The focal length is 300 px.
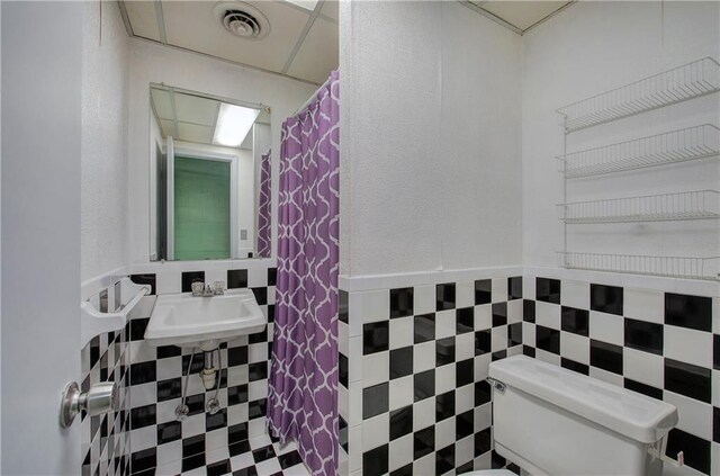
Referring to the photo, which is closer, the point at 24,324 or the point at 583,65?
the point at 24,324

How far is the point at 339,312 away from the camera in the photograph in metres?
1.08

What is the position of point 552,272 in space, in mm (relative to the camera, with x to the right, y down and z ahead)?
(868, 157, 1328)

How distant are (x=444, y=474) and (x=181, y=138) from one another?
6.78 ft

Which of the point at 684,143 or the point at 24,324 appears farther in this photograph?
the point at 684,143

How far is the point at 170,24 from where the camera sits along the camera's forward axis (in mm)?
1394

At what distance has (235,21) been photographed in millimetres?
1391

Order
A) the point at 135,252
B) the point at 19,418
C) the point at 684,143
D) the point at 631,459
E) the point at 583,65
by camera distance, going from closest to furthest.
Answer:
the point at 19,418 < the point at 631,459 < the point at 684,143 < the point at 583,65 < the point at 135,252

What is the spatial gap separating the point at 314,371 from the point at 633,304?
50.5 inches

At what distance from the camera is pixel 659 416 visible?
2.74ft

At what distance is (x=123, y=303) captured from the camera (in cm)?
116

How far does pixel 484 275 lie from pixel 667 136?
0.79m

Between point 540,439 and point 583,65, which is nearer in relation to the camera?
point 540,439

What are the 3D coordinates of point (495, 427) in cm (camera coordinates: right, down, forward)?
(53, 73, 115)

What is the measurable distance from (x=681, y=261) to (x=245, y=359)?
6.45ft

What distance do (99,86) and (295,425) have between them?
5.58ft

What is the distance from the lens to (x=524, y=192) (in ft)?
4.76

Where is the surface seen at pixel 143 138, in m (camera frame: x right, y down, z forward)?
(-1.10, -0.50, 1.50)

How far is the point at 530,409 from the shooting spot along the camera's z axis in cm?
105

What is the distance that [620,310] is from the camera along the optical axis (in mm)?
1114

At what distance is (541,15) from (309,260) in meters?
1.56

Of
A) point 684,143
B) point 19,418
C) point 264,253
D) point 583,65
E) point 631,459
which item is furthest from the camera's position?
point 264,253

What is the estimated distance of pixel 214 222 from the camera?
67.3 inches
